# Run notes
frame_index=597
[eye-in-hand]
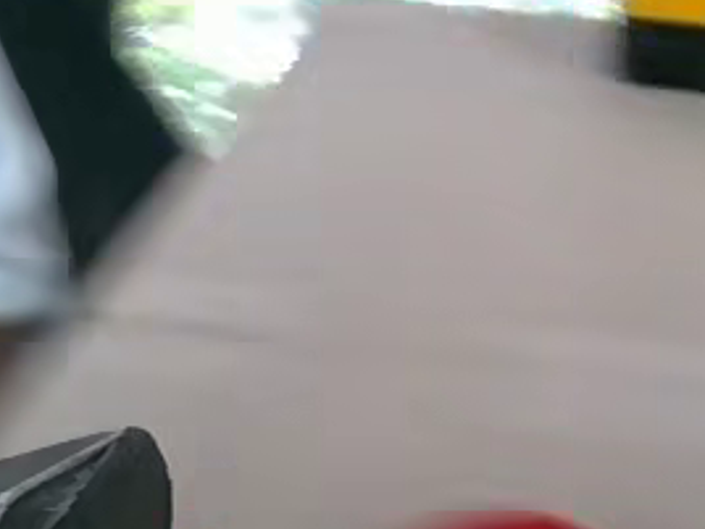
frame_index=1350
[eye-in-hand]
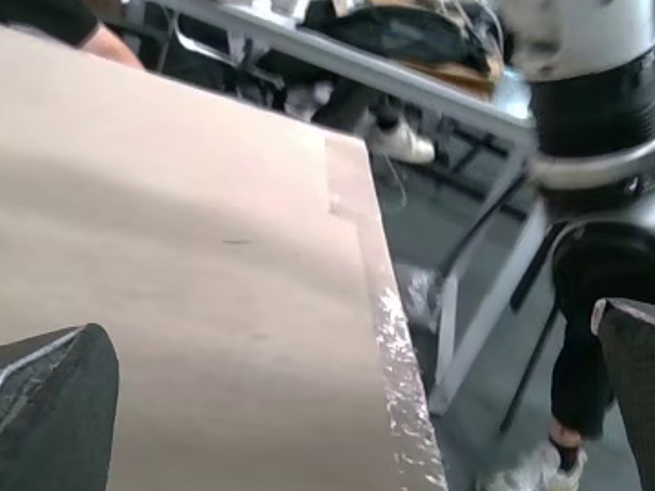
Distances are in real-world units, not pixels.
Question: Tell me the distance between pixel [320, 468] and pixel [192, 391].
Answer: 6.1 centimetres

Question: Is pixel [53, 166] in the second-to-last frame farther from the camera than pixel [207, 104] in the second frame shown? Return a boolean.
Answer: false

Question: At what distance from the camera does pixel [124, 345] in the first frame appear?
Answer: 32.3 centimetres

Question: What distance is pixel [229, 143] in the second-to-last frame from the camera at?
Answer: 47.2 centimetres

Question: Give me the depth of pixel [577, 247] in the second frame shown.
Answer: 33.0 centimetres

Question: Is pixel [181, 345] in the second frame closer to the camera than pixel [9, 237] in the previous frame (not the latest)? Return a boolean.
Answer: true

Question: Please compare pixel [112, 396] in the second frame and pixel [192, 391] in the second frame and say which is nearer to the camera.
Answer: pixel [112, 396] in the second frame

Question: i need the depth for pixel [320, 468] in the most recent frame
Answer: 28.0 centimetres

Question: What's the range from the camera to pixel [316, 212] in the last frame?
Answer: 51.2 centimetres

